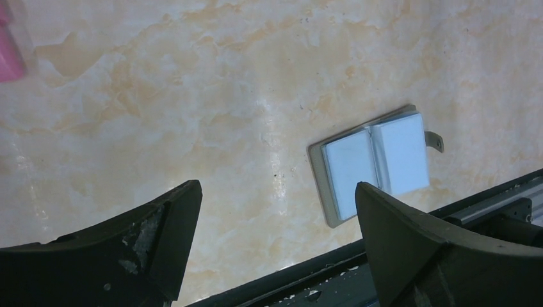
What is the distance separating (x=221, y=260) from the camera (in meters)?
0.282

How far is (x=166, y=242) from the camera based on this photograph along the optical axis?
104mm

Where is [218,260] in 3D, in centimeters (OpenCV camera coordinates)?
(-5.9, 10.9, 28.1)

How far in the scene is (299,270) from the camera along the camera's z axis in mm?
327

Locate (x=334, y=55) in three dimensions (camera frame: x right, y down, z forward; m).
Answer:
(0.063, -0.107, 0.299)

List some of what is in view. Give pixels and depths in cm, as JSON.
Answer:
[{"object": "holder", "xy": [374, 163], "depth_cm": 32.9}]

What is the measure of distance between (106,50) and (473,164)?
0.496m

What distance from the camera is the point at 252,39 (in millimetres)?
262

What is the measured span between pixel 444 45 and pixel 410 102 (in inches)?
3.65

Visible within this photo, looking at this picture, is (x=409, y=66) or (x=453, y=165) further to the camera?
(x=453, y=165)

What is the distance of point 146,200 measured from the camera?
0.246m

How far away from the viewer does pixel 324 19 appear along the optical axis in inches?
11.37

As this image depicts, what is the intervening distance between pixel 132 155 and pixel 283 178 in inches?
5.77

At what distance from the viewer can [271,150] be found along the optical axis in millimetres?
287

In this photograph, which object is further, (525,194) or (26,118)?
(525,194)

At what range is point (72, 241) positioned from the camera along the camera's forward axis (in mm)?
70

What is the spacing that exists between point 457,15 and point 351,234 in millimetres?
322
